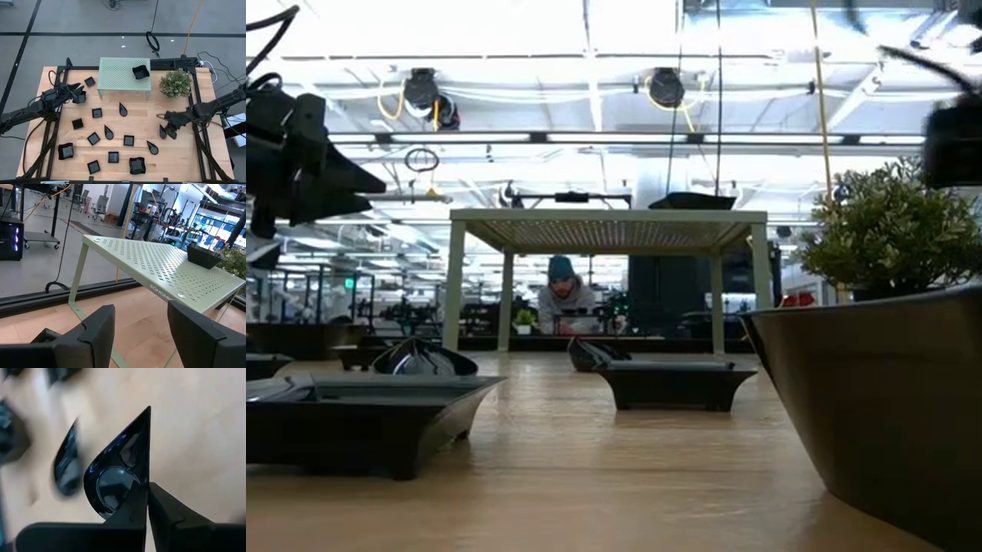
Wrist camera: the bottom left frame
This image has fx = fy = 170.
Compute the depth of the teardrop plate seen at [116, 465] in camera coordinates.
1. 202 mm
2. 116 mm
2

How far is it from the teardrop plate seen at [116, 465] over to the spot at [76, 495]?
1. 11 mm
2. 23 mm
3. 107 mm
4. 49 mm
3

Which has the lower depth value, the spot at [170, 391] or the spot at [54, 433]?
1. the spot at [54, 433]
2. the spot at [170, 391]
2

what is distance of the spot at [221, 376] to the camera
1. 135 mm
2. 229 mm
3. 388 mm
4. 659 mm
1

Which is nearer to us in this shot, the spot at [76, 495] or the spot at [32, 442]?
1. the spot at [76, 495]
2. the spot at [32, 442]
1

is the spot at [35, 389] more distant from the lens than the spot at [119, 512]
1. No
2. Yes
2

